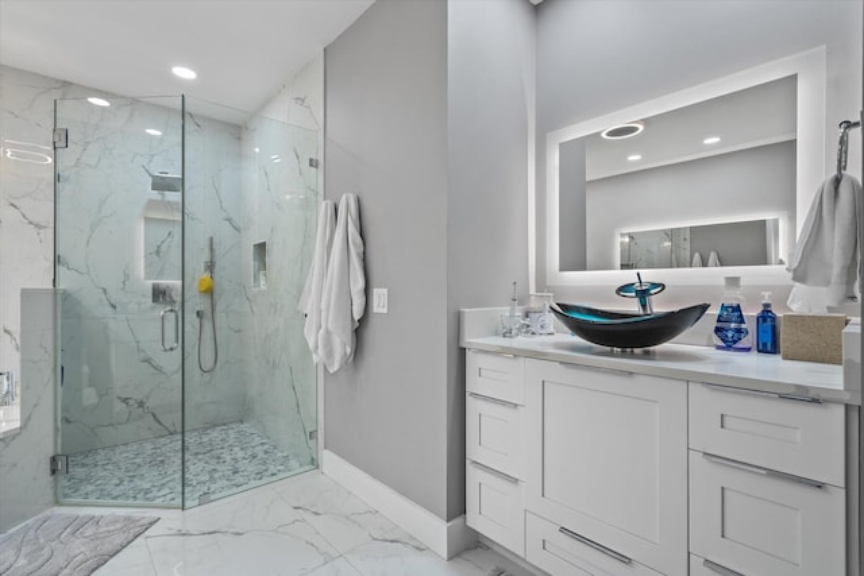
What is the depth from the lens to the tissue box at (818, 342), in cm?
120.4
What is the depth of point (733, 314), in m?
1.456
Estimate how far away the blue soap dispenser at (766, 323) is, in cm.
137.6
